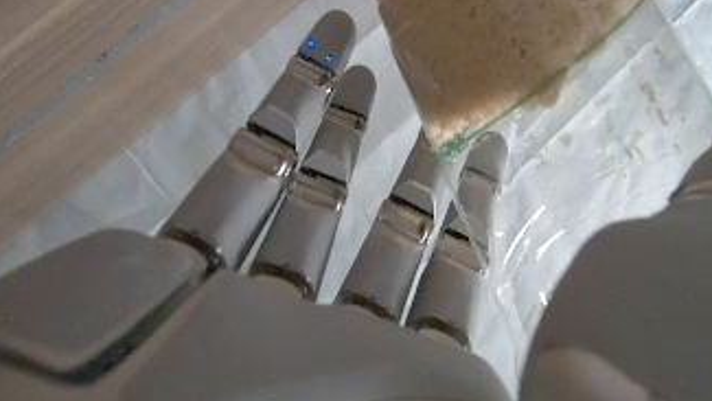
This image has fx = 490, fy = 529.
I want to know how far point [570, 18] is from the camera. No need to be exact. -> 10 centimetres
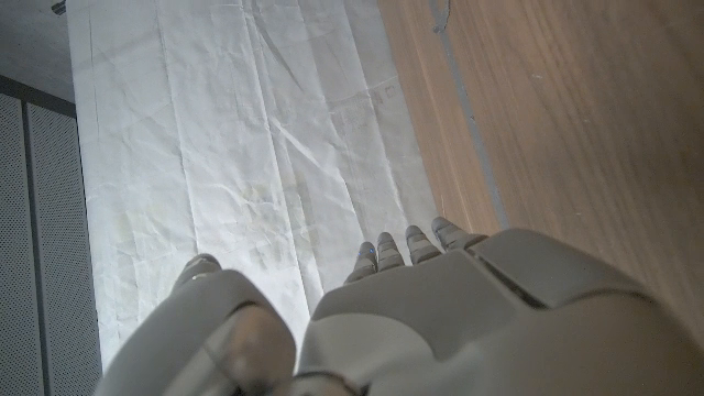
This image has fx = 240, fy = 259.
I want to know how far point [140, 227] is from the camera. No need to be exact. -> 61 centimetres
